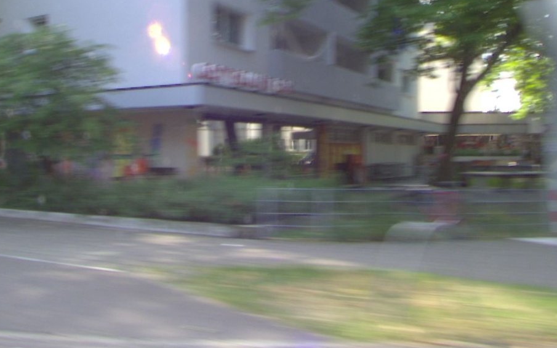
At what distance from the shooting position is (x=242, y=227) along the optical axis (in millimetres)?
10161

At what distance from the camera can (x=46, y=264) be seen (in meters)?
7.94

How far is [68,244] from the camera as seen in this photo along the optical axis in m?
9.65

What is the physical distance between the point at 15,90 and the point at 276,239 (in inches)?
229

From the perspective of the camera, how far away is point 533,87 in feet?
121

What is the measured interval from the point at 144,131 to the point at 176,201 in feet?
27.7

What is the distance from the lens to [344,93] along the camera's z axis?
28.3 m

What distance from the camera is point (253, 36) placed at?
71.1 feet

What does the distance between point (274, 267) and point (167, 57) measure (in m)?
12.3

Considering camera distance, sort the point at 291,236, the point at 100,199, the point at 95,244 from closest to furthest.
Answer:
the point at 95,244 → the point at 291,236 → the point at 100,199

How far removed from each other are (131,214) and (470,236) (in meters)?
6.18

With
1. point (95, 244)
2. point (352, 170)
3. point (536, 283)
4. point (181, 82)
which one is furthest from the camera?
point (352, 170)

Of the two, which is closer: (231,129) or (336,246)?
(336,246)

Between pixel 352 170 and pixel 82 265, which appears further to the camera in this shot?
pixel 352 170

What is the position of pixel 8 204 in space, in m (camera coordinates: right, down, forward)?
(-6.24, 0.69, 13.49)

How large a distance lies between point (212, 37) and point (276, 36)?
661 cm

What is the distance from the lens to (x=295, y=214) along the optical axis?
10.4 meters

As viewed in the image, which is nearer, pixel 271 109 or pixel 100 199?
pixel 100 199

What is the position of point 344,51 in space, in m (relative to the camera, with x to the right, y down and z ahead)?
(3.29, -5.99, 31.04)

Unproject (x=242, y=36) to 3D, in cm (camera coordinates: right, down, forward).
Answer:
(-135, -479, 2171)

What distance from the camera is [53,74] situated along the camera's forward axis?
12.5 m

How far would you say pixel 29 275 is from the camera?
725 centimetres

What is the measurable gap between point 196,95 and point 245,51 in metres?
6.34
